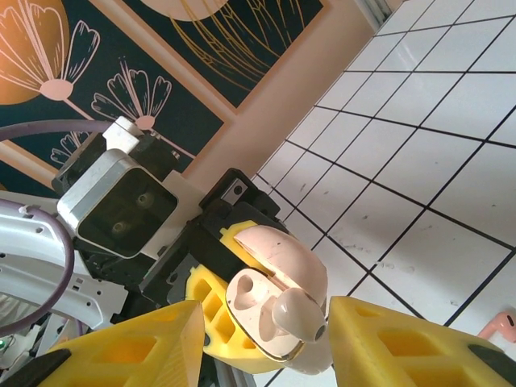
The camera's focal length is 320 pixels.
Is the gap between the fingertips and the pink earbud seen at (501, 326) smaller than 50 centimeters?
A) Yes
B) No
A
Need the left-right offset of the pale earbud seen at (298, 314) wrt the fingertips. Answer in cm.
1 centimeter to the right
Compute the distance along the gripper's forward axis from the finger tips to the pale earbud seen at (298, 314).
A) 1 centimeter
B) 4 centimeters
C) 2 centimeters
A
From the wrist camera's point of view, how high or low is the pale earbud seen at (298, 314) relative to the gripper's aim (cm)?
1 centimeter down
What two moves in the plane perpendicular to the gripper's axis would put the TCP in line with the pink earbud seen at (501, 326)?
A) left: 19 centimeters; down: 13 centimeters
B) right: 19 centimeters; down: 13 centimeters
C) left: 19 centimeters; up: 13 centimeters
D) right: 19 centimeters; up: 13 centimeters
B
